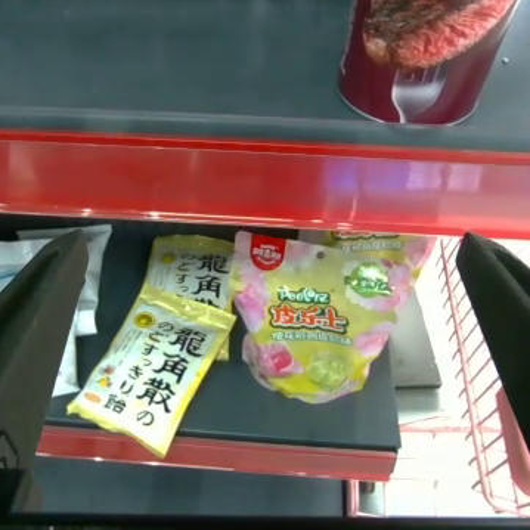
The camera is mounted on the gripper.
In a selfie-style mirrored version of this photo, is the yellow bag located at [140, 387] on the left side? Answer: no
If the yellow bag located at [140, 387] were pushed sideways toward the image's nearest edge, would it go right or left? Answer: left
